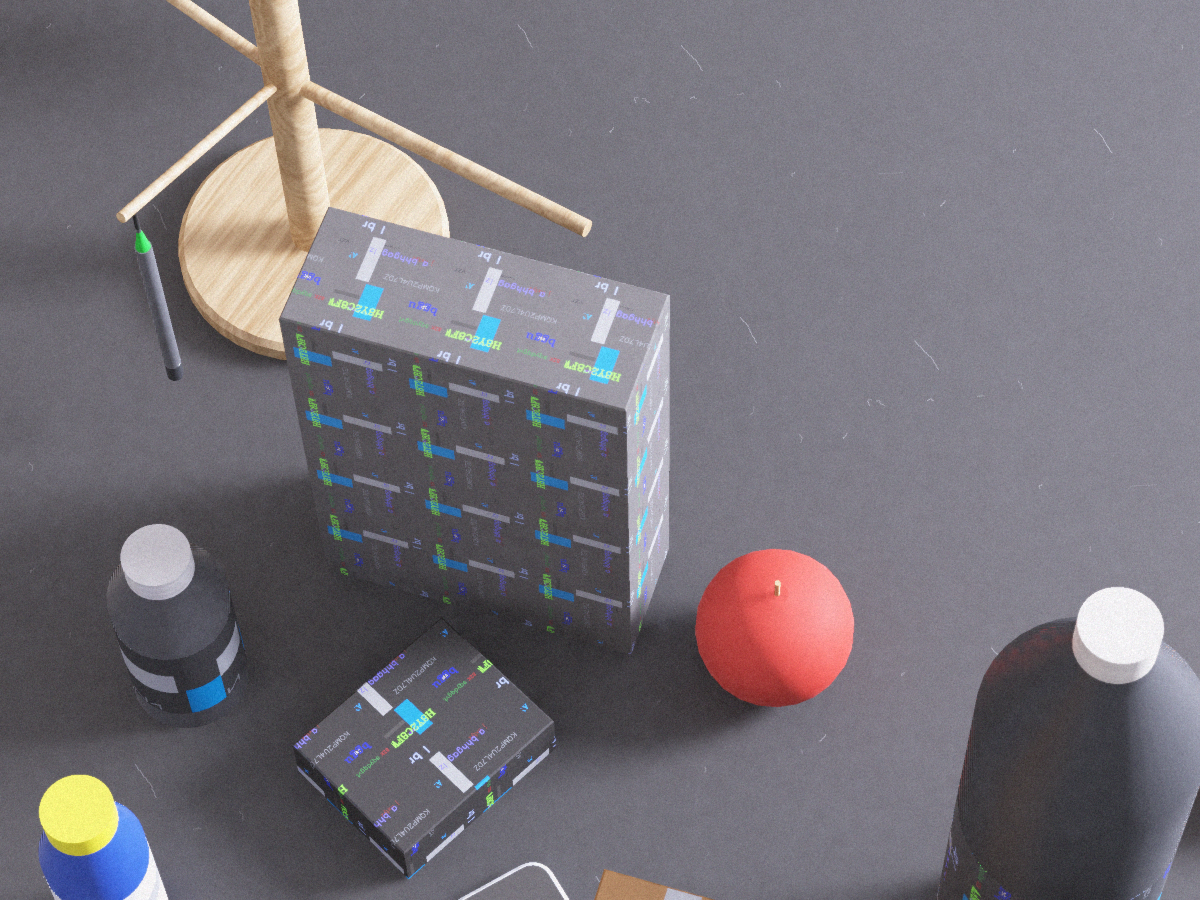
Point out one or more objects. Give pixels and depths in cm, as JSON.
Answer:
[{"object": "bottle", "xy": [1078, 761], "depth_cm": 112.2}]

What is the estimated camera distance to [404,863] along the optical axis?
1367mm

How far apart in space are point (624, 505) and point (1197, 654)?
296 millimetres

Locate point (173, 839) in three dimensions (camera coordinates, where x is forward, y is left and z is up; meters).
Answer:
(1.393, 0.190, -0.173)

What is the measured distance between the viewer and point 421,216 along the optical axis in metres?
1.544

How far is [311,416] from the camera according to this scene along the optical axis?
4.382 ft

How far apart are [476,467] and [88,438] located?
10.16 inches

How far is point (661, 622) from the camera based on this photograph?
144.4 cm

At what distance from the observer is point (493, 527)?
1.370 m

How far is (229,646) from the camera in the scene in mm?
1385

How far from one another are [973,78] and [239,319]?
39.6 cm

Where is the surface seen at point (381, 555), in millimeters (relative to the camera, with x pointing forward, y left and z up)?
(1429, 100, -48)

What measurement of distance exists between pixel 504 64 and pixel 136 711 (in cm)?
40.0

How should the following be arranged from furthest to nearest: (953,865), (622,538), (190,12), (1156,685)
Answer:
1. (190,12)
2. (622,538)
3. (953,865)
4. (1156,685)

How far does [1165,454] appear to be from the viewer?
1.484 metres

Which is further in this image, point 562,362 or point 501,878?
point 501,878

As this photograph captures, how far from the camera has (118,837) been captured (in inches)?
50.21

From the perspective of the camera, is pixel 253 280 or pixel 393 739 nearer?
pixel 393 739
